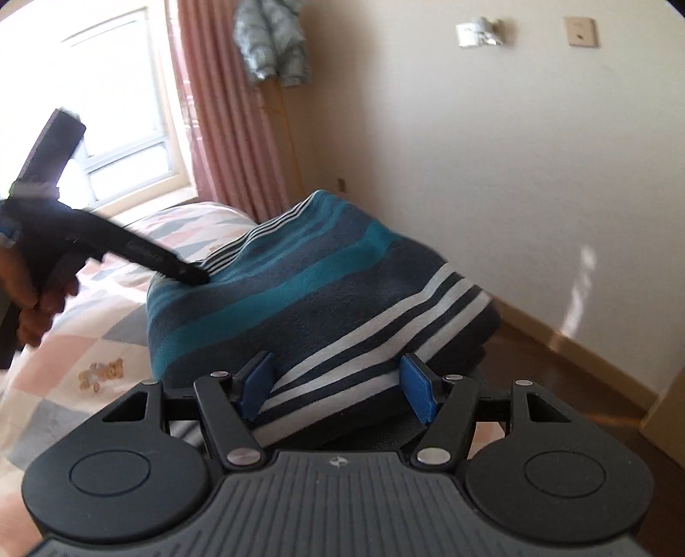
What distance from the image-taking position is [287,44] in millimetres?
1131

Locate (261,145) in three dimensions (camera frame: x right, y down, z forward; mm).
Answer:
(-457, -832, 1637)

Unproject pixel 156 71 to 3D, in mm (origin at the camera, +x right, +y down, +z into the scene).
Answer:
(-1389, -1653, 1673)

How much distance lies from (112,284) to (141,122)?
6.605ft

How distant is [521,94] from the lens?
0.72 metres

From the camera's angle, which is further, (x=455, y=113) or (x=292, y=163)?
(x=292, y=163)

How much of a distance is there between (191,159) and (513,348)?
1845 millimetres

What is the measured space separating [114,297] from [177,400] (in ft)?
1.87

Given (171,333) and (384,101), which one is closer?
(171,333)

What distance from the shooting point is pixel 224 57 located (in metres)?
1.28

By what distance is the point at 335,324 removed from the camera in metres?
0.17

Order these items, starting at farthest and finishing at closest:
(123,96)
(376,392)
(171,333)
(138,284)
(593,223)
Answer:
1. (123,96)
2. (593,223)
3. (138,284)
4. (171,333)
5. (376,392)

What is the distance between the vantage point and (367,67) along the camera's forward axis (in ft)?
3.85

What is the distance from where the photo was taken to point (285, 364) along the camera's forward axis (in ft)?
0.50

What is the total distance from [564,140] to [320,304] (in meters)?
0.94

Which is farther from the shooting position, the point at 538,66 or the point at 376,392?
the point at 538,66

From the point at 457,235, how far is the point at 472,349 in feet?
3.94

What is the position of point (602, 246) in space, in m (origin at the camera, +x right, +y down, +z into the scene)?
(0.772, -0.138, 0.714)

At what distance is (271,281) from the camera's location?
206mm

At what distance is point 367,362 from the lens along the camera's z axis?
0.15 m

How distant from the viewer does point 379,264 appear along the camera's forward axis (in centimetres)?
19.9

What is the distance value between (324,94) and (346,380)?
5.846 ft

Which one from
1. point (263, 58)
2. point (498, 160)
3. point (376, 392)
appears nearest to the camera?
point (376, 392)
